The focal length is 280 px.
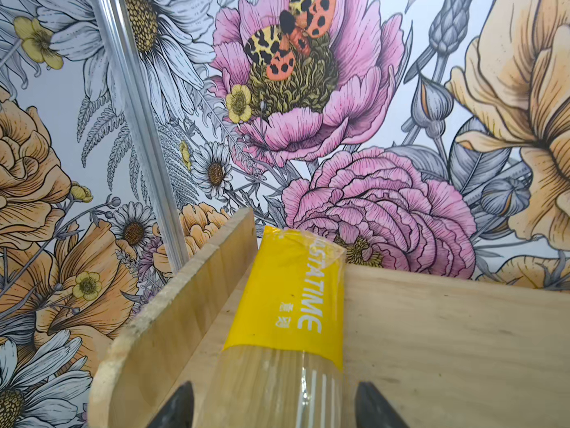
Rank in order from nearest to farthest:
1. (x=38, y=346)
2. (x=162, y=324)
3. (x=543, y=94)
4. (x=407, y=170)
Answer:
(x=162, y=324) → (x=543, y=94) → (x=407, y=170) → (x=38, y=346)

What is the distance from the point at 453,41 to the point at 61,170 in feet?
2.09

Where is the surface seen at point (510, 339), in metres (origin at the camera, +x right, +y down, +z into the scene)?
(0.159, 0.083, 0.194)

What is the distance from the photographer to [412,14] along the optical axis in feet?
1.18

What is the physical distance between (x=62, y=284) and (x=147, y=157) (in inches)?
11.92

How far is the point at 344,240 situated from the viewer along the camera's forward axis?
1.688ft

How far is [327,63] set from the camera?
422 millimetres

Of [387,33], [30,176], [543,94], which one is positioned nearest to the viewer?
[543,94]

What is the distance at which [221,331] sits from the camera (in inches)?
8.25

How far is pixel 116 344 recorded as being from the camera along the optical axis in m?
0.14

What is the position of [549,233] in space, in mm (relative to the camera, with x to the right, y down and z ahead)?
(340, 25, 366)

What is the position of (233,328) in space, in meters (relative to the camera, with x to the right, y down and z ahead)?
(-0.035, 0.072, 0.178)

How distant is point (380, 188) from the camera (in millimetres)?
448

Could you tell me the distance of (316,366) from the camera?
14.6 centimetres

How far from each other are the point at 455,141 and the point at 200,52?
437mm

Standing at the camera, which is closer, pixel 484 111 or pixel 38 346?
pixel 484 111

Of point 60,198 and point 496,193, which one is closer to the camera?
point 496,193

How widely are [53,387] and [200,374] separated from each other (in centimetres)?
58.7

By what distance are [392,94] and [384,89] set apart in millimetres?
12

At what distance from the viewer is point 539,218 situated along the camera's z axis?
36.6 cm

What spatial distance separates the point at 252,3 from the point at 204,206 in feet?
1.26

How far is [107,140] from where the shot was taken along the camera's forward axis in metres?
0.57

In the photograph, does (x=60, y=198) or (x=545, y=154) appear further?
(x=60, y=198)
